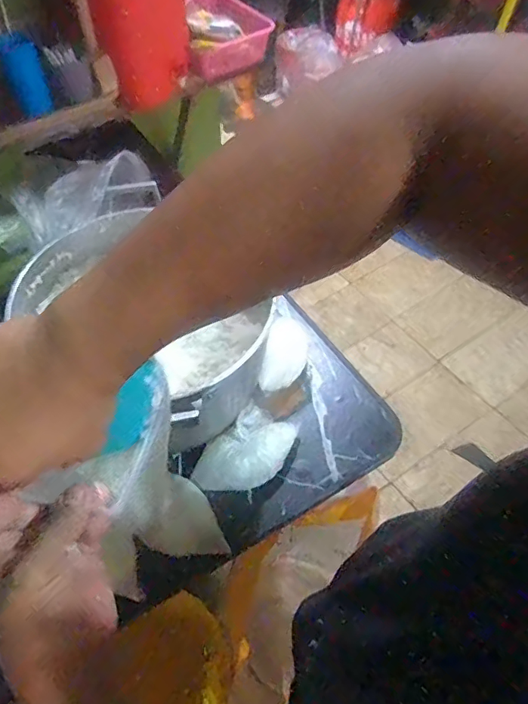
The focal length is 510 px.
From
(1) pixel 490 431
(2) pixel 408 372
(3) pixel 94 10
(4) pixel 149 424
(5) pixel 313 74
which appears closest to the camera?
(4) pixel 149 424

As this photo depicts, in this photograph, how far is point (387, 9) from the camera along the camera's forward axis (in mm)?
1953

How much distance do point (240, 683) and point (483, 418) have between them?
91.8cm

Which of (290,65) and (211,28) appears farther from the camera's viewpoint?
(290,65)

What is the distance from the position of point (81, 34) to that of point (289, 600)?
3.755 feet

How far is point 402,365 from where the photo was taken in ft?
4.96

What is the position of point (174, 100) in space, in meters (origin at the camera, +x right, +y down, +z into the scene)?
(-0.196, -0.549, 1.071)

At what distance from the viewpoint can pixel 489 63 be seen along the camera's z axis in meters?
0.20

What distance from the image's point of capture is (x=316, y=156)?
20.9cm

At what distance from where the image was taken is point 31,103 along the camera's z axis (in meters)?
0.92

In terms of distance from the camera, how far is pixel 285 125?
0.21m

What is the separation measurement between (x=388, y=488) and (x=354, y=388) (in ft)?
2.21

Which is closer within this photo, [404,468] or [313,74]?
[404,468]

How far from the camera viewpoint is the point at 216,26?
3.620 feet

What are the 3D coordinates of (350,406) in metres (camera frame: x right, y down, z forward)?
(0.116, 0.074, 0.707)

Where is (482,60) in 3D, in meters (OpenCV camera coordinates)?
(0.087, -0.117, 0.206)

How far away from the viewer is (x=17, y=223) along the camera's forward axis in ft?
2.57

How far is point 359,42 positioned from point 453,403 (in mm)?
1544

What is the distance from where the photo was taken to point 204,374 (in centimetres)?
62.8

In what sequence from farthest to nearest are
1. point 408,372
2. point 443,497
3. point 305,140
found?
point 408,372 > point 443,497 > point 305,140

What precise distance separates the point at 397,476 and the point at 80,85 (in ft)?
3.71

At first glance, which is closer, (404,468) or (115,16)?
(115,16)

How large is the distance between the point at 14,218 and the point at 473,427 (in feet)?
4.05
